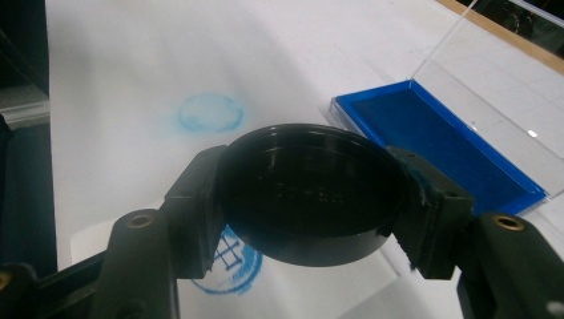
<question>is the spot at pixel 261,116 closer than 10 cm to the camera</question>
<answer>no</answer>
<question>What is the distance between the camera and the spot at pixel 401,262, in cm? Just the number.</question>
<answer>16.3</answer>
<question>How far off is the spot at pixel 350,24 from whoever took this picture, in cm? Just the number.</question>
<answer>34.7</answer>
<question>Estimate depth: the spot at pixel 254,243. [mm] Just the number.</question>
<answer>79</answer>
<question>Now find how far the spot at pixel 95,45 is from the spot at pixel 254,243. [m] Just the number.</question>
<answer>0.271</answer>
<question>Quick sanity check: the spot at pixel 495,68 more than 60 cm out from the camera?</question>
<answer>no</answer>
